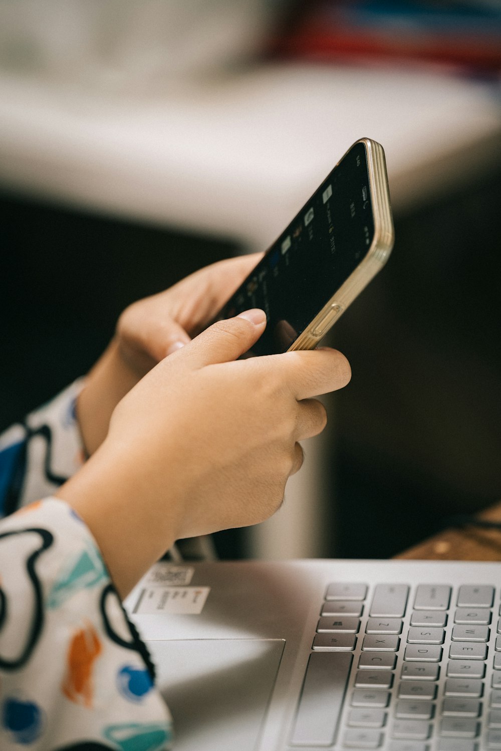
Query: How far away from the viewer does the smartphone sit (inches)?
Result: 20.8 in
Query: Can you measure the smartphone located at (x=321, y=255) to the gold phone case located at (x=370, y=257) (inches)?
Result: 1.9 in
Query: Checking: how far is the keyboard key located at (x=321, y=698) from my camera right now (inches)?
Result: 19.7 in
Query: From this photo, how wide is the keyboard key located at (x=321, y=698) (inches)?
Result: 0.7 in
